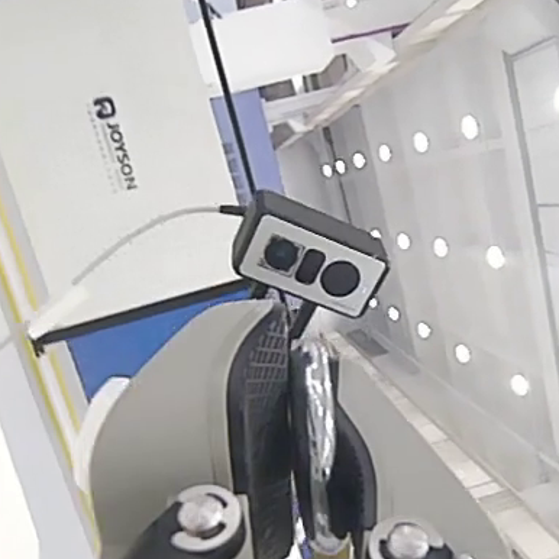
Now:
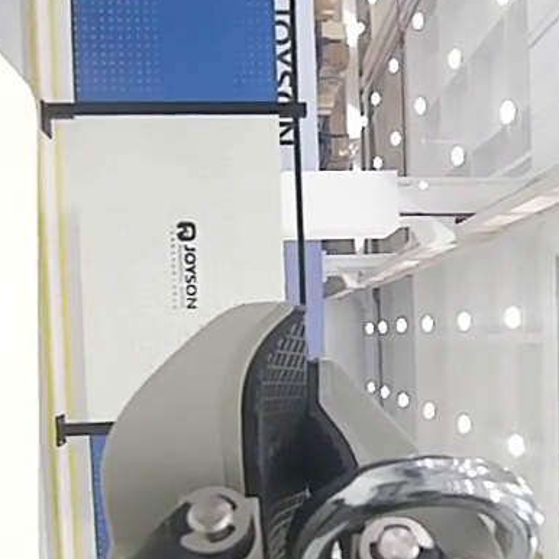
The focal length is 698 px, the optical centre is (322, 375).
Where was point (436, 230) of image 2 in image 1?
[374, 51]
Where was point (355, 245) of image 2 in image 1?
[294, 85]
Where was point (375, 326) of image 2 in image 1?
[333, 167]
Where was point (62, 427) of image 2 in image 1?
[37, 338]
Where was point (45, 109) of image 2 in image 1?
out of view
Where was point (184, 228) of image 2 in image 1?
[101, 104]
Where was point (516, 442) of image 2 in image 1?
[494, 254]
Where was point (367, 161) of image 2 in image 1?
out of view
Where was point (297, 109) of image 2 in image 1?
out of view
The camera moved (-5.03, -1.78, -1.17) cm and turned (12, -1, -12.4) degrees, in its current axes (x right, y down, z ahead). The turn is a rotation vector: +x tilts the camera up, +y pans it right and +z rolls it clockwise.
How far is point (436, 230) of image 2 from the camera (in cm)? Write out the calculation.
Match in image 1: (374, 51)
Lens distortion: small
Without the rotation = (374, 51) rotated by (-12, 1, 12.4) degrees = (431, 232)
Shift in x = 431 - 436 = -5 px, too small to triangulate
Depth by eye ~ 707.6 cm
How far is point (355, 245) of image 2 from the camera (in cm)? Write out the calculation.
Match in image 1: (294, 85)
Lens distortion: small
Without the rotation = (294, 85) rotated by (-12, 1, 12.4) degrees = (351, 246)
Shift in x = 351 - 355 = -4 px, too small to triangulate
Depth by eye ~ 762.9 cm
